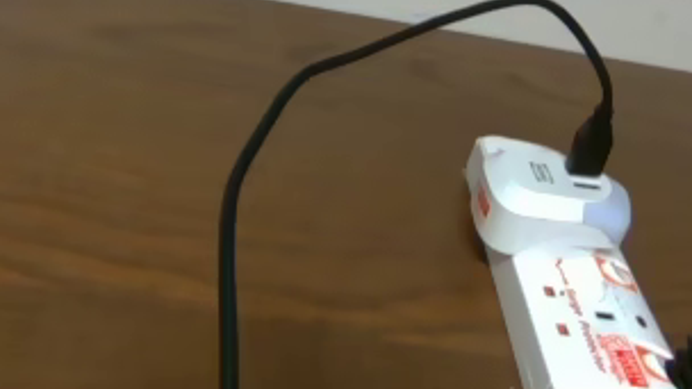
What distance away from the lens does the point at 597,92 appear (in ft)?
1.895

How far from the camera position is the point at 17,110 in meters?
0.409

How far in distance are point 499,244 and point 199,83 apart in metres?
0.220

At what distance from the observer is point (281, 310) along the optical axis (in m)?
0.327

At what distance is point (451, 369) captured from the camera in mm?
323

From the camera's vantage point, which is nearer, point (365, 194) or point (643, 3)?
point (365, 194)

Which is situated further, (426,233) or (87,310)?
(426,233)

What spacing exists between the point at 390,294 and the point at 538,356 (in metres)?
0.071

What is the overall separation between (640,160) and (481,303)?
0.716 ft

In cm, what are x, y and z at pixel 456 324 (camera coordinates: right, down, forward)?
(4.9, 5.8, 34.6)

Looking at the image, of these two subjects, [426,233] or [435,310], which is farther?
[426,233]

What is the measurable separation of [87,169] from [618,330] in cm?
26.4

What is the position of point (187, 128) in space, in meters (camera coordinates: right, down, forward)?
(-0.092, -0.039, 0.424)

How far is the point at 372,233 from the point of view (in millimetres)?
377

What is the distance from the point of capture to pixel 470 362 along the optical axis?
32.9cm

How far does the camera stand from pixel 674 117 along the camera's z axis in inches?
22.68

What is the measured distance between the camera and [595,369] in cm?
30.5

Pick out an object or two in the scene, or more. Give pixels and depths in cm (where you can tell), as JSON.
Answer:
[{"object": "socket", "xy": [595, 351], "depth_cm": 31.3}, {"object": "cable", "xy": [231, 237]}]
